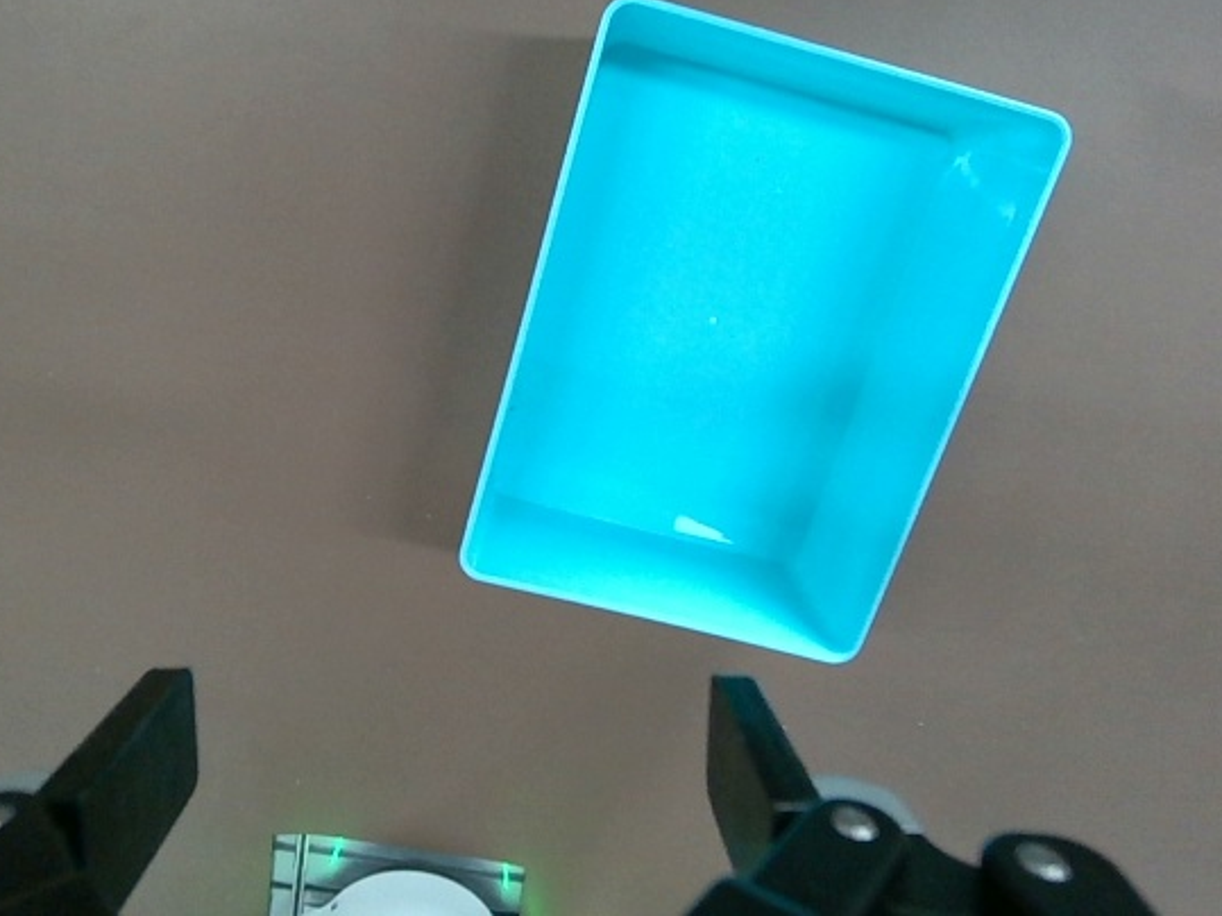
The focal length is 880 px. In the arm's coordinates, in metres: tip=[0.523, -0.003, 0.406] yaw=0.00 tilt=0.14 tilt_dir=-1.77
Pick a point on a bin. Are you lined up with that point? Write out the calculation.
Bin: at (765, 372)
Spot straight below the gripper: (510, 311)
Gap right in the picture ≈ 0.163 m
Gap up in the picture ≈ -0.042 m
Picture right, in the arm's axes = (cos(yaw), sin(yaw)) = (cos(0.00), sin(0.00)) = (1.000, 0.000)
Picture up, in the arm's axes = (-sin(yaw), cos(yaw)) = (0.000, 1.000)
Move = gap right · picture right + gap up · picture up = 0.163 · (1.000, 0.000) + (-0.042) · (0.000, 1.000) = (0.163, -0.042) m
Target = tip + move = (0.523, -0.003) + (0.163, -0.042) = (0.686, -0.045) m
Distance to move = √(0.163² + (-0.042)²) = 0.168 m
Lined up (within 0.02 m)? 0.168 ≥ 0.02, so no
